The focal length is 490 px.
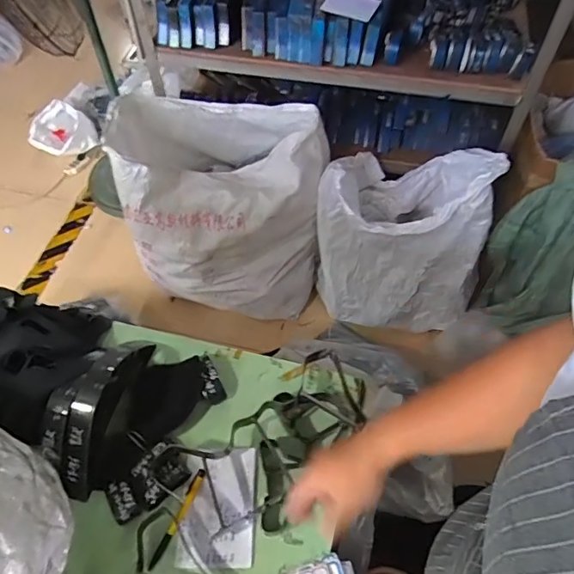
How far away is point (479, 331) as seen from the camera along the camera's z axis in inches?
61.49

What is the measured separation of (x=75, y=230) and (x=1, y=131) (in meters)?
0.700

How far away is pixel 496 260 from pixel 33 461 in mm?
1317

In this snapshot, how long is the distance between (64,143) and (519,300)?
5.774 feet

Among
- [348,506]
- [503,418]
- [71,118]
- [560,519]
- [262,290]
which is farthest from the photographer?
[71,118]

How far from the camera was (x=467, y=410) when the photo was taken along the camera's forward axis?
18.47 inches

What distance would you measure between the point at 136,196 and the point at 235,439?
2.719ft

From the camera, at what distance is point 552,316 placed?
54.72 inches

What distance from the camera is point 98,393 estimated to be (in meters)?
0.672

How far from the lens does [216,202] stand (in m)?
1.380

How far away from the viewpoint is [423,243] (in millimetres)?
1430

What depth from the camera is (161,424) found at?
78.4 cm

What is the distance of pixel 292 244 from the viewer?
1530 mm

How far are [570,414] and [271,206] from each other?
1191 millimetres

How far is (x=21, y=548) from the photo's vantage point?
19.34 inches

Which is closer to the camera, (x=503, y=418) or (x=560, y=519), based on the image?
(x=560, y=519)

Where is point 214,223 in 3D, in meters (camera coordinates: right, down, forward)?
(-0.210, -0.183, 1.408)

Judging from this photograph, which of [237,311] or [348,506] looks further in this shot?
[237,311]

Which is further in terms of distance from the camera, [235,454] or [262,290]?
[262,290]

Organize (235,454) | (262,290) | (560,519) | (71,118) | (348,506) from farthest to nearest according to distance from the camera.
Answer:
1. (71,118)
2. (262,290)
3. (235,454)
4. (348,506)
5. (560,519)

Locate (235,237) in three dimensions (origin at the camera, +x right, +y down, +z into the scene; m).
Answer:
(-0.148, -0.141, 1.391)

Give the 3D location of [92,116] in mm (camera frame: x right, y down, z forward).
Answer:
(-770, -675, 1927)

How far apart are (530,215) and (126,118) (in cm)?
113.2
